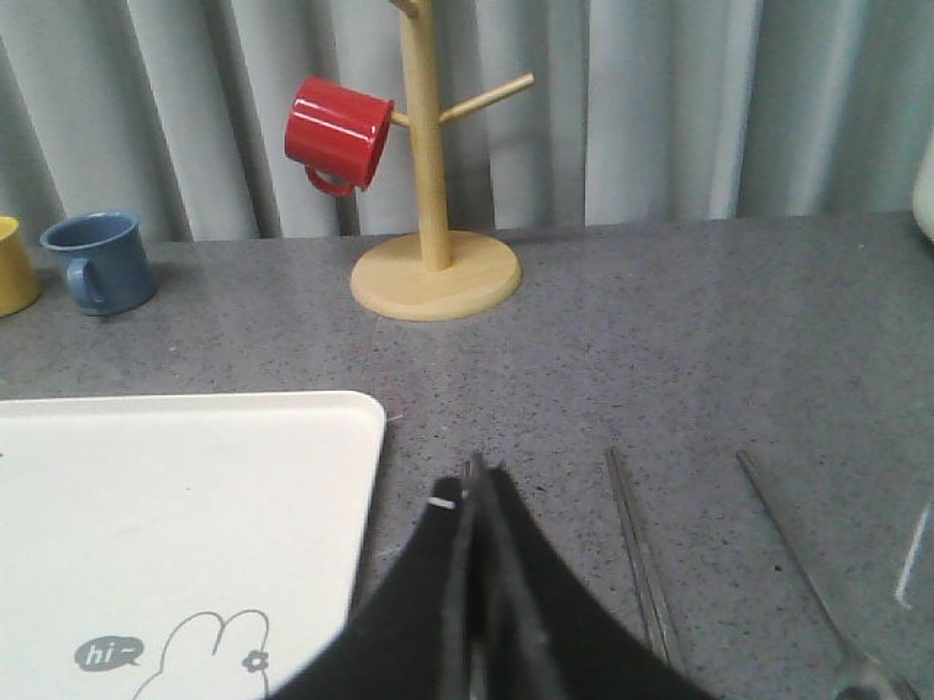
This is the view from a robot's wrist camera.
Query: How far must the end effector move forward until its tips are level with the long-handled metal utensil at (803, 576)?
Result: 19.2 cm.
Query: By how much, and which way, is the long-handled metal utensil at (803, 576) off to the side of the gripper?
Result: Right: 16.1 cm.
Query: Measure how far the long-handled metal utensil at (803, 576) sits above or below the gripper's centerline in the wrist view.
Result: Down: 16.4 cm.
